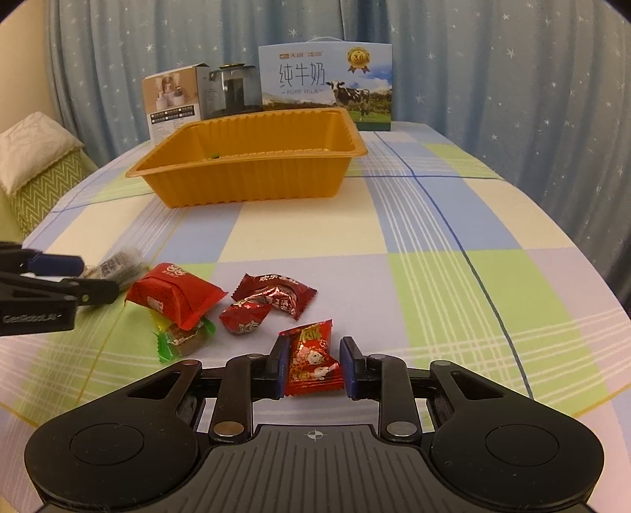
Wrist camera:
Which is closer: the point at [287, 313], the point at [287, 188]?
the point at [287, 313]

Estimate depth: the point at [304, 130]. I need it in millimetres.
433 millimetres

which is deeper the point at [452, 60] or the point at [488, 242]
the point at [452, 60]

What is the distance between the camera and the point at [263, 81]? I need it in millimetres.
515 millimetres

How distant is the point at [488, 242] from the point at [518, 63]? I need it in millimetres.
695 millimetres

So how far away from us is the point at [518, 63] in this picture? I need it in millimetres.
498 millimetres

